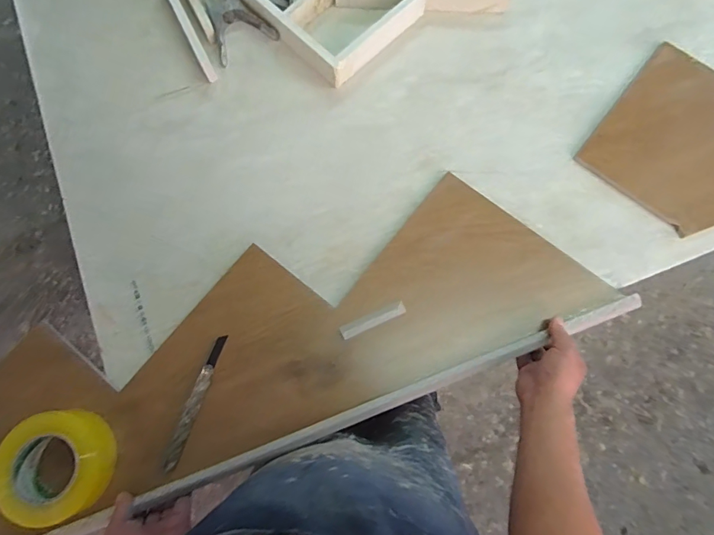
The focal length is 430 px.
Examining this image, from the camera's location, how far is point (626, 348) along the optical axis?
1489 millimetres

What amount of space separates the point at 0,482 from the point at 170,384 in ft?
0.700

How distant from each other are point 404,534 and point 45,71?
34.26 inches

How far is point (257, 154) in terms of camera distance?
695 millimetres

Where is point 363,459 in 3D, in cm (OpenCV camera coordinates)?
(0.8, 21.3, 47.6)

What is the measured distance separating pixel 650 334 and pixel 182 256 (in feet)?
5.006

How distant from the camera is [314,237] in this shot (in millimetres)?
663

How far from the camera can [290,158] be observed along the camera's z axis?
2.265 ft

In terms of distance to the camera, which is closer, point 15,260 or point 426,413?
point 426,413

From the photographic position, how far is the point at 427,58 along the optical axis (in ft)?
2.396

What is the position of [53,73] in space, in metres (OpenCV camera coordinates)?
(-0.511, -0.326, 0.722)

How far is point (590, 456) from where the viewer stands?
55.95 inches

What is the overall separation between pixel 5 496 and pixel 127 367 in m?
0.192

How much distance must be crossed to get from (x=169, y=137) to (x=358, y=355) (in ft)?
1.544

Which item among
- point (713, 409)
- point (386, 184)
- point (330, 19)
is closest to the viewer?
point (386, 184)

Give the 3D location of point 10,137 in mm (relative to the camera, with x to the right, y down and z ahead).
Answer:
(-1384, -522, 1716)

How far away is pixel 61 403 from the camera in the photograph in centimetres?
60.1

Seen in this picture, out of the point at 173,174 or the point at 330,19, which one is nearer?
the point at 173,174

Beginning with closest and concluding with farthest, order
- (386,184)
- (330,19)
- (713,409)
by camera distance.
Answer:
(386,184)
(330,19)
(713,409)

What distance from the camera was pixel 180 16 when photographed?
72.5cm

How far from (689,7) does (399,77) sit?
556mm

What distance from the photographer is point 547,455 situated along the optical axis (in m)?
0.483

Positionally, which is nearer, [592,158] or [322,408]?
[322,408]
